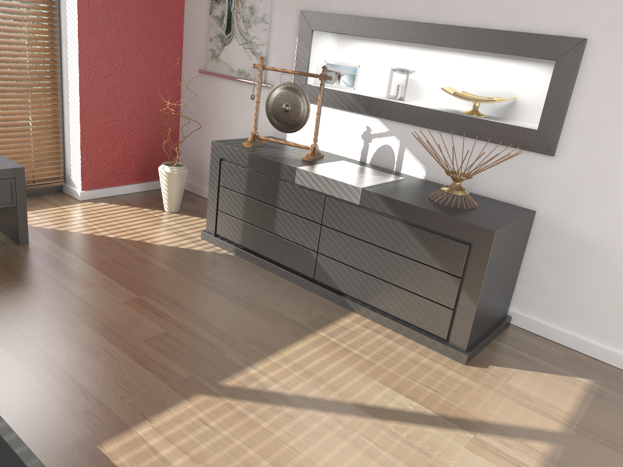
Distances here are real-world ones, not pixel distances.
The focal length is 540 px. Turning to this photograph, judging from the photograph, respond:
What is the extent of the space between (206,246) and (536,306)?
1830mm

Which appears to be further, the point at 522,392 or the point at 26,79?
the point at 26,79

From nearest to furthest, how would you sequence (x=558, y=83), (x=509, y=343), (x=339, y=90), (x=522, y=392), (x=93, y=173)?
(x=522, y=392) → (x=558, y=83) → (x=509, y=343) → (x=339, y=90) → (x=93, y=173)

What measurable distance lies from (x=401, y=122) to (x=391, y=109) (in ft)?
0.30

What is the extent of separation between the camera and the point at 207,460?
5.34ft

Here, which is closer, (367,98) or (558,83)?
(558,83)

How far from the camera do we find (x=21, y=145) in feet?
11.3

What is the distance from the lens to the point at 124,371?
1.98 metres

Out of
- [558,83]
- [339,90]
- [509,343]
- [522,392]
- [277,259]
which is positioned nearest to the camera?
[522,392]

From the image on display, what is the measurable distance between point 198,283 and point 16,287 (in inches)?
32.3

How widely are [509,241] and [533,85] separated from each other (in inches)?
35.6

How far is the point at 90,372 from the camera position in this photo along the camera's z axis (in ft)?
6.40

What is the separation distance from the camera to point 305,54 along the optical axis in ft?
10.6

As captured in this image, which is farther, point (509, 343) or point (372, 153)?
point (372, 153)

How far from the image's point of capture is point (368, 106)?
3.01 m

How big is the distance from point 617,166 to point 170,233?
2408 mm

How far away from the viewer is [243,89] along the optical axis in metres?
3.62

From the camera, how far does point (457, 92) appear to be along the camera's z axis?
9.37 feet

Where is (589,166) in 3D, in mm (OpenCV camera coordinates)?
(1230, -297, 2384)

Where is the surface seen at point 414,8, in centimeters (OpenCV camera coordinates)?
(52, -115, 276)

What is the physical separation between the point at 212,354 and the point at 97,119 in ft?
7.09

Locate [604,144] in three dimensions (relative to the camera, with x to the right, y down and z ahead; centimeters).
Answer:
(127, -39, 233)

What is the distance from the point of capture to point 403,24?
2.79 m
